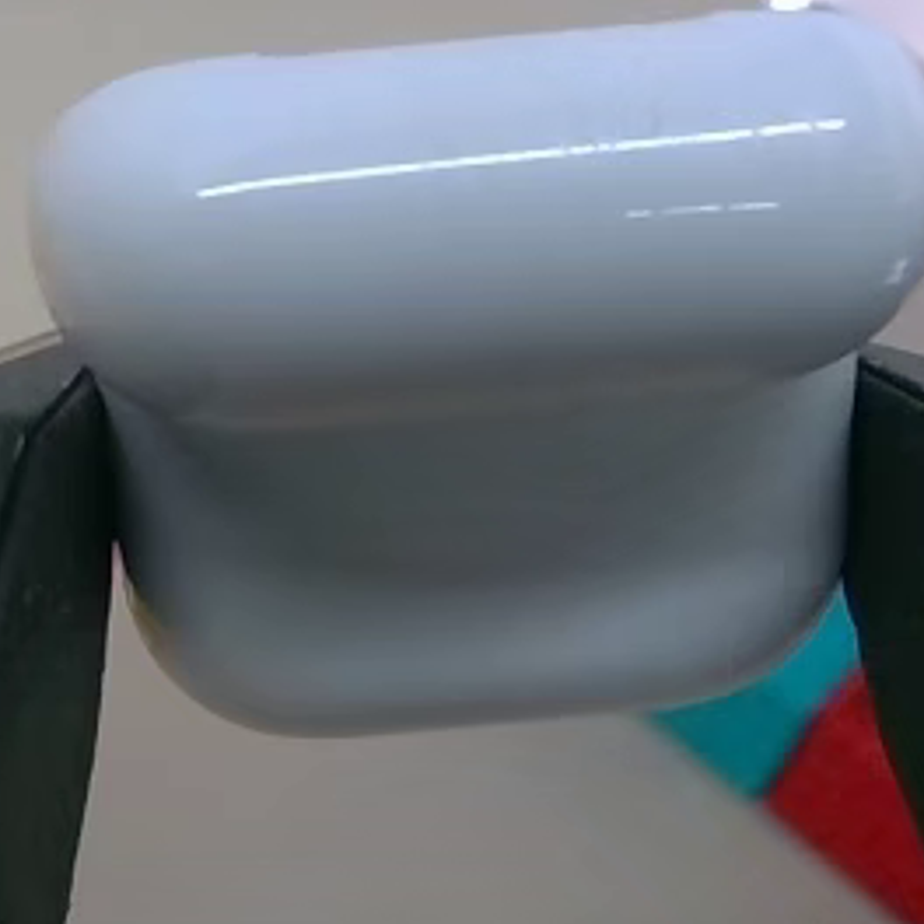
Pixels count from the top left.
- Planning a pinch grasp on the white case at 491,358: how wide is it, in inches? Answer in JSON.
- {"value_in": 2}
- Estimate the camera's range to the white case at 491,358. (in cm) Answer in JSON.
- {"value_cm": 8}
